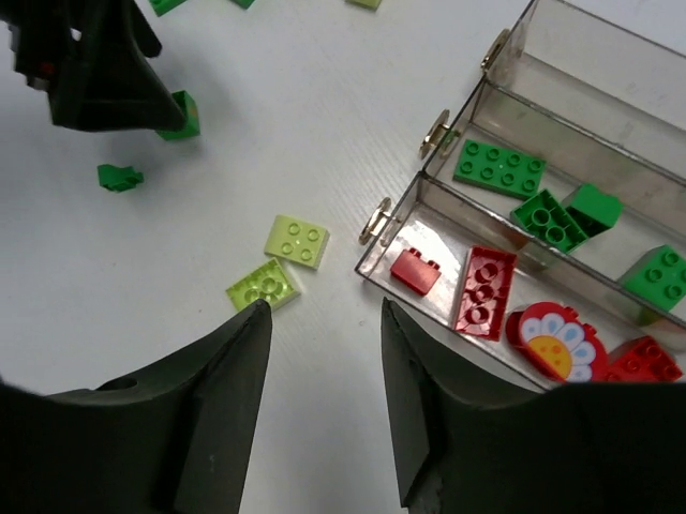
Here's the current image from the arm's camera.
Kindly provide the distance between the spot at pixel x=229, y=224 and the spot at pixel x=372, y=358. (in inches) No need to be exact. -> About 6 inches.
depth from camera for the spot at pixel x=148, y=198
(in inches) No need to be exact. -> About 14 inches.
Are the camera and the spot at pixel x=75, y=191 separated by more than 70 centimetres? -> No.
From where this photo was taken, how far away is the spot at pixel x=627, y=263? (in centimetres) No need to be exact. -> About 31 centimetres.
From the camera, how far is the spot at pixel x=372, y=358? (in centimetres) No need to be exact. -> About 32 centimetres.
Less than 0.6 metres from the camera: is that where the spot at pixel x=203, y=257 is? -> Yes.
